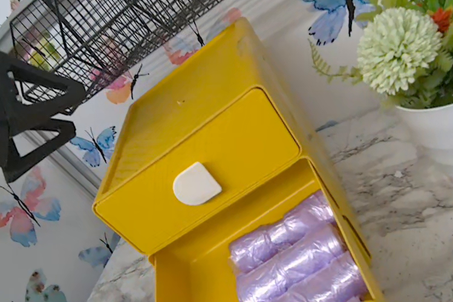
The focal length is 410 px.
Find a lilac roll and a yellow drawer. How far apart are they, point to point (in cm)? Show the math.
Lilac roll: at (264, 282), depth ~ 34.8 cm
Yellow drawer: at (244, 146), depth ~ 34.2 cm
Gap in the image plane ~ 10.9 cm
Depth gap = 34.8 - 34.2 = 0.6 cm
Distance = sqrt(gap in the image plane**2 + depth gap**2) = sqrt(10.9**2 + 0.6**2) = 10.9 cm
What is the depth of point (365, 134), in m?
0.577
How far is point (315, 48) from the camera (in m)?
0.566
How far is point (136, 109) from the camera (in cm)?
50.6
